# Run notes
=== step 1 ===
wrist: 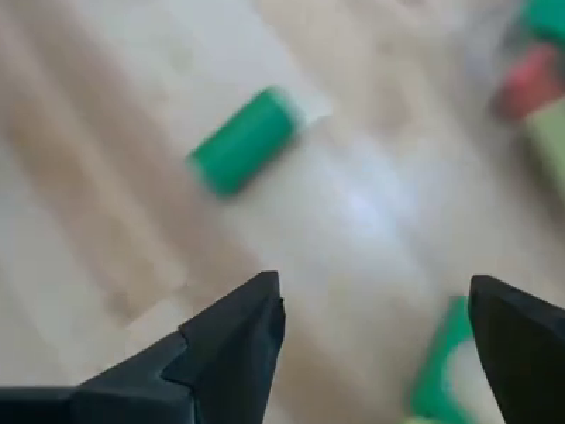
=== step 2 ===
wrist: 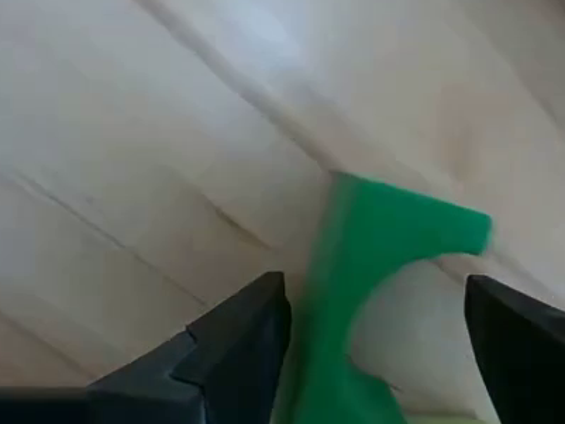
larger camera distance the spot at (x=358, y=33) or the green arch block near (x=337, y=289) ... the spot at (x=358, y=33)
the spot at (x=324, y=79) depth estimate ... 11.2 cm
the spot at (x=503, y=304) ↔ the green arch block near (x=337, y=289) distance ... 3.1 cm
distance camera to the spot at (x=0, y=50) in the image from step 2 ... 11.2 cm
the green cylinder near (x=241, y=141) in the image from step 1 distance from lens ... 25.1 cm
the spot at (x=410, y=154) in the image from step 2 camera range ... 11.4 cm
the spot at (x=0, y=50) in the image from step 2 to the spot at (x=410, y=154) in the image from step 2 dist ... 9.9 cm
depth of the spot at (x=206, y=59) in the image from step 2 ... 11.2 cm
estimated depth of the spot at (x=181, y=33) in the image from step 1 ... 30.2 cm
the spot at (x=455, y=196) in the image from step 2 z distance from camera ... 11.5 cm
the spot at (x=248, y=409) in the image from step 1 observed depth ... 8.4 cm
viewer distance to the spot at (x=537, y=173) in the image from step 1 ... 24.4 cm
